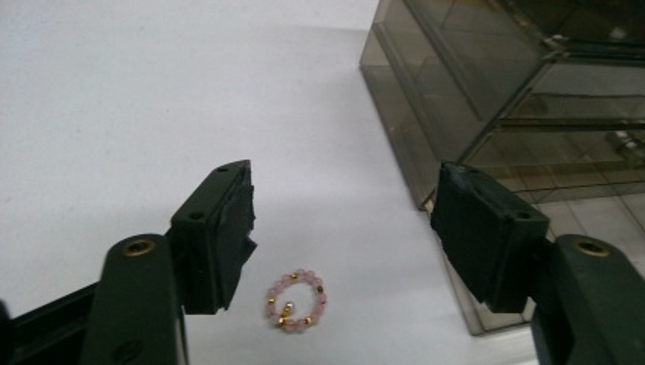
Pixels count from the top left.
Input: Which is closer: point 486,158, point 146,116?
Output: point 486,158
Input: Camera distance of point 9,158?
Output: 16.3 cm
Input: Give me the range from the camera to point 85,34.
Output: 22.4 cm
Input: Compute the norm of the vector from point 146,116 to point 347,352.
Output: 16.9 cm
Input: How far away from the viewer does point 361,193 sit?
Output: 19.2 cm
